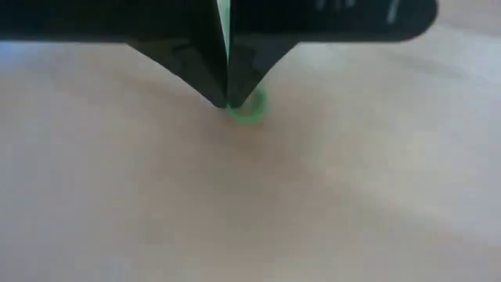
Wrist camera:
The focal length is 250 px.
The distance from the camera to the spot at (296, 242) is 9.4 cm.
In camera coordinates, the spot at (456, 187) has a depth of 9.9 cm.
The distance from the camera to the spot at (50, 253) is 9.6 cm.
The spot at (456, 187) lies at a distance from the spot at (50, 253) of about 15.9 cm.
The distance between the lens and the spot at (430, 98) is 11.3 cm.
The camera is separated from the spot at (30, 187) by 10.5 cm.
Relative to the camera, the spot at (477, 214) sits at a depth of 9.6 cm.
